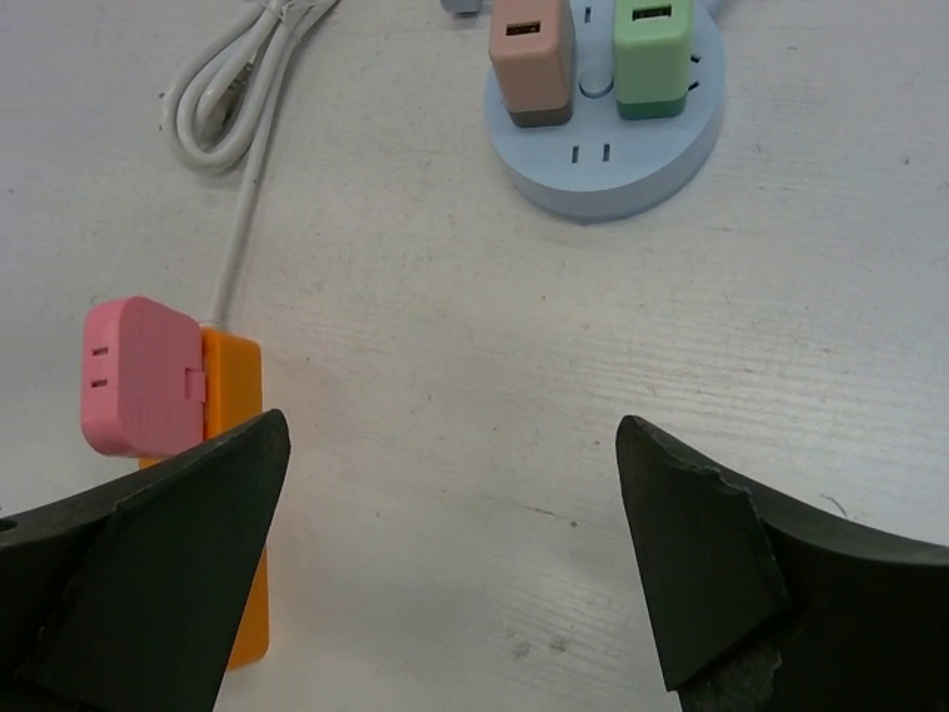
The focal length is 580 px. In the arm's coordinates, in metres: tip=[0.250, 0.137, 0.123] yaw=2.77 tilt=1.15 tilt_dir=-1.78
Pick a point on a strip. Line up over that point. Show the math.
Strip: at (236, 383)
Where the gripper would land: (542, 460)
Gap right in the picture: about -0.147 m
Gap up in the picture: about 0.037 m
Picture right, in the arm's axes = (cos(yaw), sin(yaw)) = (cos(2.77), sin(2.77)) = (-0.932, 0.363)
Picture up, in the arm's axes = (-sin(yaw), cos(yaw)) = (-0.363, -0.932)
Move = gap right * picture right + gap up * picture up = -0.147 * (-0.932, 0.363) + 0.037 * (-0.363, -0.932) = (0.124, -0.088) m
Target = tip + move = (0.250, 0.137) + (0.124, -0.088) = (0.374, 0.049) m
Distance to move = sqrt(0.124^2 + (-0.088)^2) = 0.152 m
Already lined up (within 0.02 m)? 0.152 >= 0.02, so no
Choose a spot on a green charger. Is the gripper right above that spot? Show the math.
Green charger: at (653, 52)
Where the gripper would land: (542, 460)
Gap right in the picture: about 0.057 m
Gap up in the picture: about 0.129 m
Picture right, in the arm's axes = (cos(yaw), sin(yaw)) = (cos(2.77), sin(2.77)) = (-0.932, 0.363)
Picture up, in the arm's axes = (-sin(yaw), cos(yaw)) = (-0.363, -0.932)
Move = gap right * picture right + gap up * picture up = 0.057 * (-0.932, 0.363) + 0.129 * (-0.363, -0.932) = (-0.100, -0.100) m
Target = tip + move = (0.250, 0.137) + (-0.100, -0.100) = (0.150, 0.037) m
Distance to move = sqrt((-0.100)^2 + (-0.100)^2) = 0.141 m
Lined up (within 0.02 m)? 0.141 >= 0.02, so no
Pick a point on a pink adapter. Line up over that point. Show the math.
Pink adapter: at (137, 374)
Where the gripper would land: (542, 460)
Gap right in the picture: about -0.145 m
Gap up in the picture: about 0.030 m
Picture right, in the arm's axes = (cos(yaw), sin(yaw)) = (cos(2.77), sin(2.77)) = (-0.932, 0.363)
Picture up, in the arm's axes = (-sin(yaw), cos(yaw)) = (-0.363, -0.932)
Move = gap right * picture right + gap up * picture up = -0.145 * (-0.932, 0.363) + 0.030 * (-0.363, -0.932) = (0.124, -0.081) m
Target = tip + move = (0.250, 0.137) + (0.124, -0.081) = (0.374, 0.056) m
Distance to move = sqrt(0.124^2 + (-0.081)^2) = 0.148 m
Already lined up (within 0.02 m)? 0.148 >= 0.02, so no
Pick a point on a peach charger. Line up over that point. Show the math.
Peach charger: at (531, 60)
Where the gripper would land: (542, 460)
Gap right in the picture: about 0.016 m
Gap up in the picture: about 0.135 m
Picture right, in the arm's axes = (cos(yaw), sin(yaw)) = (cos(2.77), sin(2.77)) = (-0.932, 0.363)
Picture up, in the arm's axes = (-sin(yaw), cos(yaw)) = (-0.363, -0.932)
Move = gap right * picture right + gap up * picture up = 0.016 * (-0.932, 0.363) + 0.135 * (-0.363, -0.932) = (-0.064, -0.120) m
Target = tip + move = (0.250, 0.137) + (-0.064, -0.120) = (0.186, 0.017) m
Distance to move = sqrt((-0.064)^2 + (-0.120)^2) = 0.136 m
Already lined up (within 0.02 m)? 0.136 >= 0.02, so no
